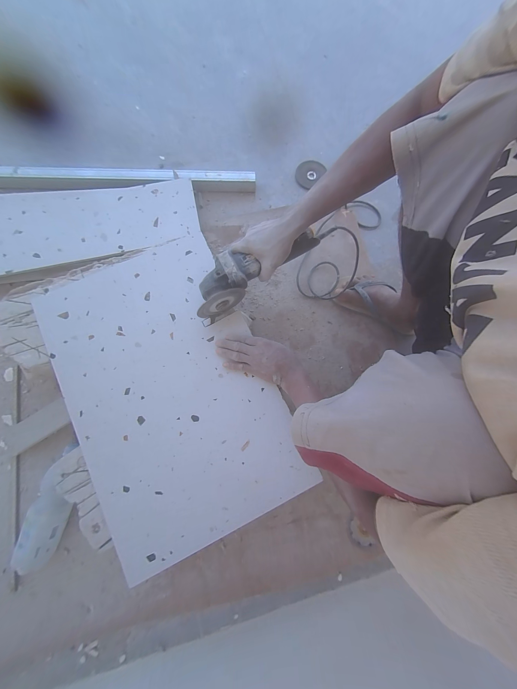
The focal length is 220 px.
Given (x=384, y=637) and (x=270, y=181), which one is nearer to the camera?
(x=384, y=637)

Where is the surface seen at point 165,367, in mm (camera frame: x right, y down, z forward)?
(-193, 48, 451)

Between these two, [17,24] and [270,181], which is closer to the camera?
[270,181]

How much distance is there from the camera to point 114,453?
1.382ft

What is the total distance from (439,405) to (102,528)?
22.71 inches

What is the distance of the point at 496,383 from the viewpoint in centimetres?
12.5

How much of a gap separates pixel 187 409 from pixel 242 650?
46.1 cm

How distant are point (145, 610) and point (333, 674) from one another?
0.377 meters

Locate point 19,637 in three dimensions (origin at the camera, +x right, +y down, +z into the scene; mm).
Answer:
(-510, 624, 465)

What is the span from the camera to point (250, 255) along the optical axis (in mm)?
423

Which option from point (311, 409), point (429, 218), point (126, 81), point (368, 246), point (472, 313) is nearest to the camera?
point (472, 313)

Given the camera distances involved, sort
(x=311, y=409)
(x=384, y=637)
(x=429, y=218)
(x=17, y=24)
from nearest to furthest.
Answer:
(x=311, y=409) → (x=429, y=218) → (x=384, y=637) → (x=17, y=24)

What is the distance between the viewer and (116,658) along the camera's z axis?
46.6 centimetres

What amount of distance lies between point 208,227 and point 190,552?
0.747m

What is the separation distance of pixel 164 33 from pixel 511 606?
1414 millimetres

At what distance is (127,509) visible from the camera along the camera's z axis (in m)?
0.411

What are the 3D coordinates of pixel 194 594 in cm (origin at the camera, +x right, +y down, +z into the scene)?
(-13.6, 52.7, 46.0)

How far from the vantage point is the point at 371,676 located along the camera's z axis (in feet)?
1.101

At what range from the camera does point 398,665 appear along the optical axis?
1.178 ft

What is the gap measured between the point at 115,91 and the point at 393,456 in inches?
47.22

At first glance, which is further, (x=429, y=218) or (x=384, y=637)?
(x=384, y=637)

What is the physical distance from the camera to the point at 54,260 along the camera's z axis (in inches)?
21.28

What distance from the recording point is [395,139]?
230mm
